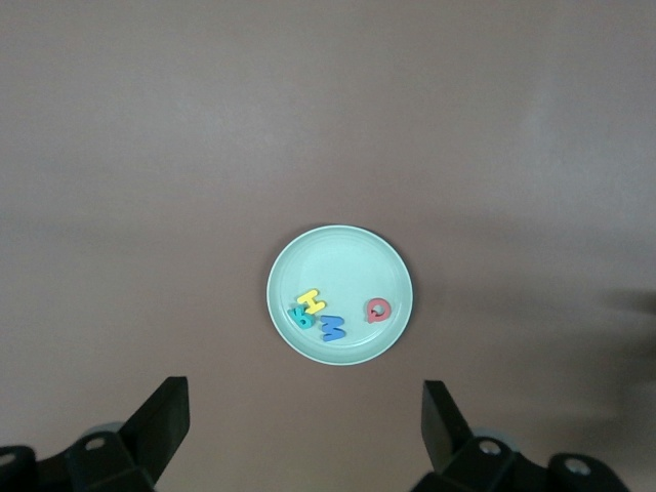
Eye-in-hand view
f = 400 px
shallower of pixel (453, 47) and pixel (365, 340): pixel (453, 47)
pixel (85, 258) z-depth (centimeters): 58.4
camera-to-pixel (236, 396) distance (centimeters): 61.2
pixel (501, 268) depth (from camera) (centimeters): 54.8
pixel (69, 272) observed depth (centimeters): 59.0
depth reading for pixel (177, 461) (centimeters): 64.1
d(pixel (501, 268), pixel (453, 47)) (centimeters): 29.6
